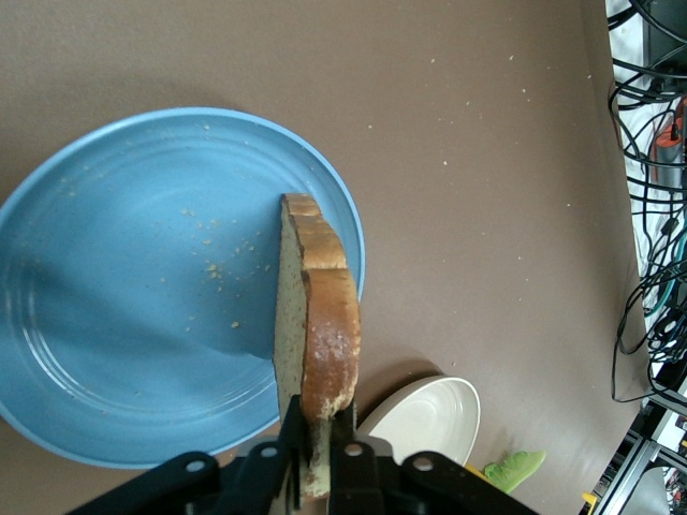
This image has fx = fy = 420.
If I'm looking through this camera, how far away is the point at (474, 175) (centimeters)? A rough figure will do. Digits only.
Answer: 36
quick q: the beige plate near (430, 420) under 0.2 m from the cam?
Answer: No
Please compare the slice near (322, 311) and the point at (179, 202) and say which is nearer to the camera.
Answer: slice near (322, 311)
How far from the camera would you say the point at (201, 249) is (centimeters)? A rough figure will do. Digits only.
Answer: 22
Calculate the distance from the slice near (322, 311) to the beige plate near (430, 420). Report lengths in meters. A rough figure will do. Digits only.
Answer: 0.36
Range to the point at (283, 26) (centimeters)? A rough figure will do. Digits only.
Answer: 22
